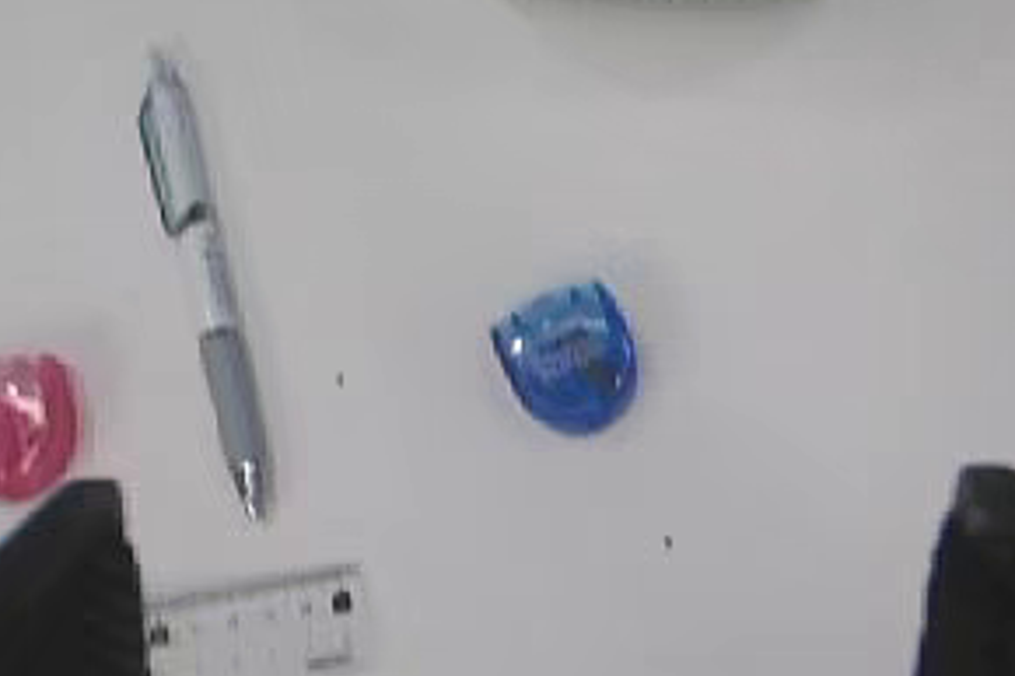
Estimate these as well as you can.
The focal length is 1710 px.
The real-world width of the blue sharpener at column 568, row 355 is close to 1.4in.
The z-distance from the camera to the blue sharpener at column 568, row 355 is 18.6in.
